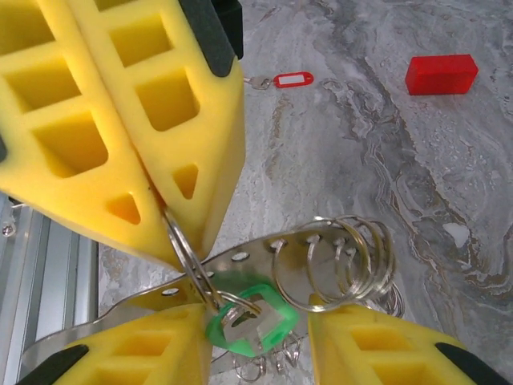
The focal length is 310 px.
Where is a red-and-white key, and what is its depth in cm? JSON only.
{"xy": [292, 79], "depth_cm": 38.0}
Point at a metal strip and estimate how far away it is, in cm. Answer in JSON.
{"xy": [256, 255], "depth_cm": 9.0}
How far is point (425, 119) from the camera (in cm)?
32.4
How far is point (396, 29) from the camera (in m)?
0.42
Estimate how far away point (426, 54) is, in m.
0.39
